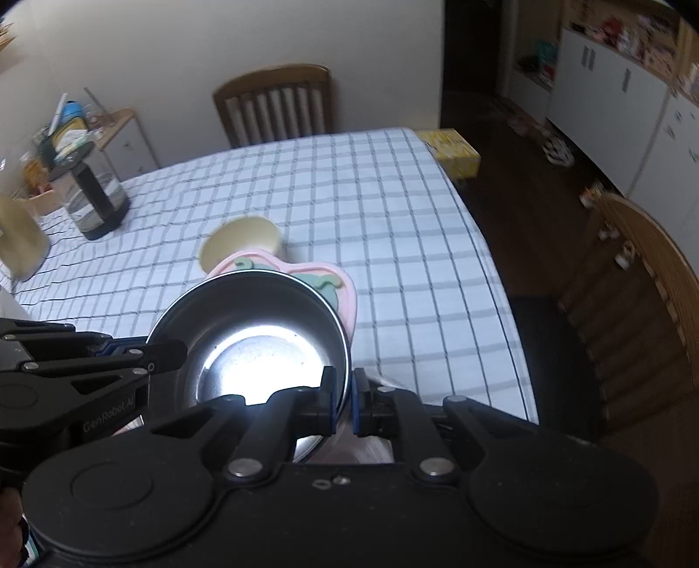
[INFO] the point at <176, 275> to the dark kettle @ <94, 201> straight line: 245 millimeters.
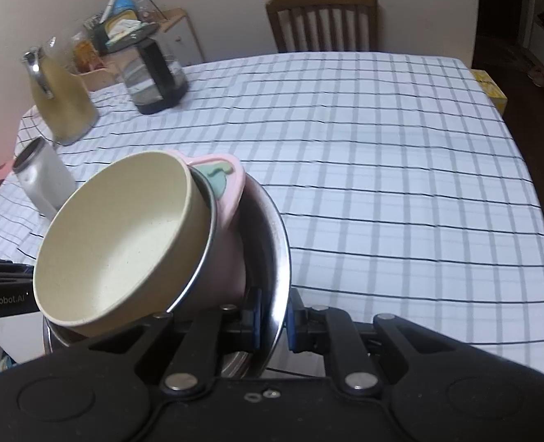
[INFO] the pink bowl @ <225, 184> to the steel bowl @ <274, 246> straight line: 39 millimeters.
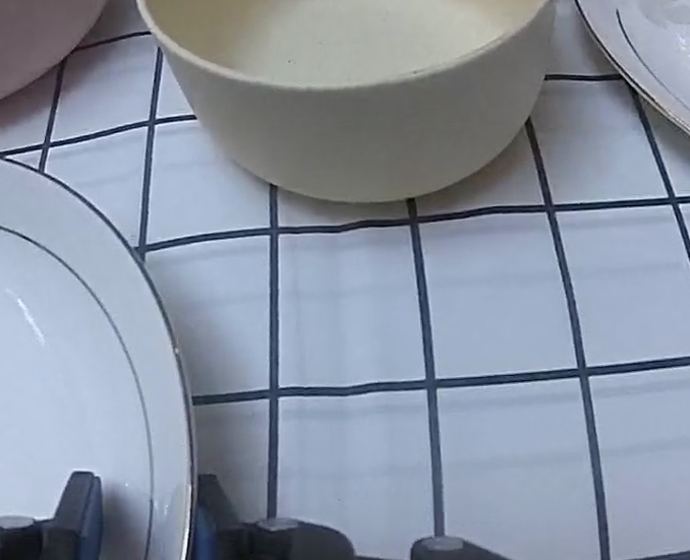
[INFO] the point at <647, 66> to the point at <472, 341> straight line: 115 millimeters.
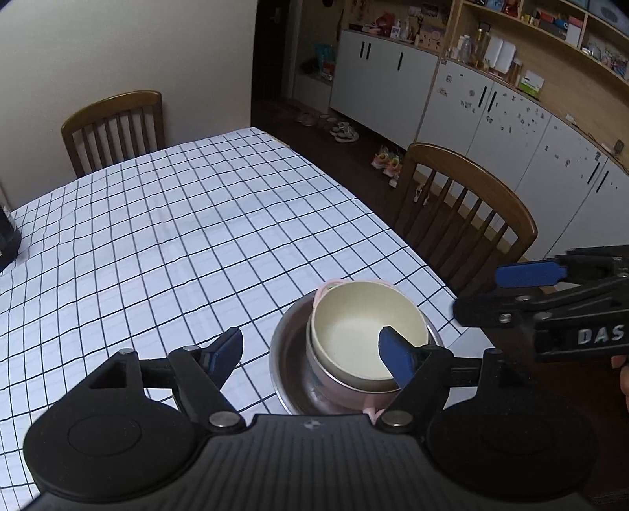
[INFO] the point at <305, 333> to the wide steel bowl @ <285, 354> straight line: 33 millimeters.
